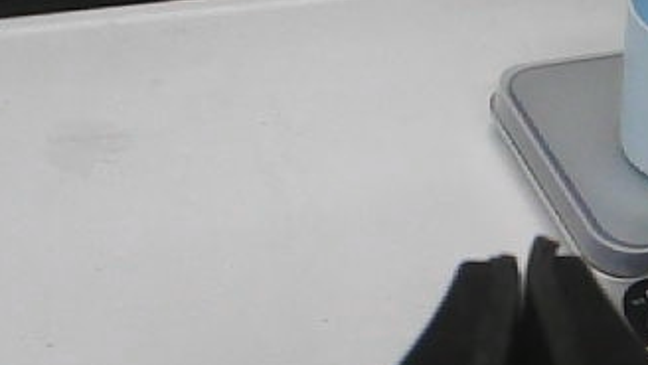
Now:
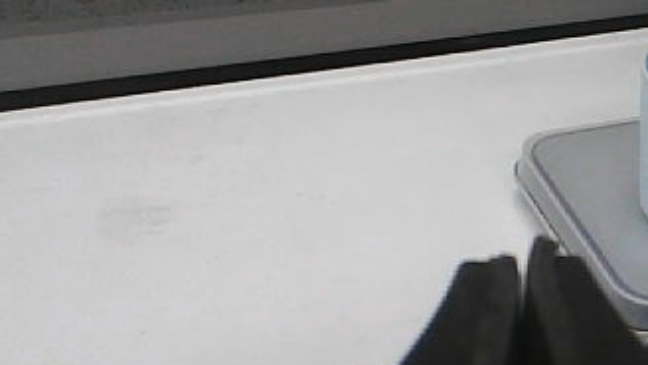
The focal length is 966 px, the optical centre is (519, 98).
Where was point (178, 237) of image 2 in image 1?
[134, 167]
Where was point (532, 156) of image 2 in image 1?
[509, 90]
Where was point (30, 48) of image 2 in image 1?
out of view
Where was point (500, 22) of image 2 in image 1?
out of view
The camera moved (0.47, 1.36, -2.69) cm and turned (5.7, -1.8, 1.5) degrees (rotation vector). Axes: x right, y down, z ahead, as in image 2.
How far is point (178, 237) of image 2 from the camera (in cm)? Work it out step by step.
Match in image 1: (134, 167)
Lens distortion: small
With the camera's turn undone = (134, 167) rotated by (-5.7, 1.8, -1.5) degrees = (167, 273)
Disparity in y = 273 - 237 = 36 px
Pixels from centre = 273 - 98 = 175 px
Depth = (focal length × move down - pixels from centre × move ahead) / disparity = (966 × 1.36 - 175 × (-2.69)) / 36 = (1313.76 - (-470.75)) / 36 = 1784.51 / 36 = 49.6 cm
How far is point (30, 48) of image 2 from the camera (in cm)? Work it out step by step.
Match in image 1: out of view, so can't triangulate
Depth ≈ 57.6 cm
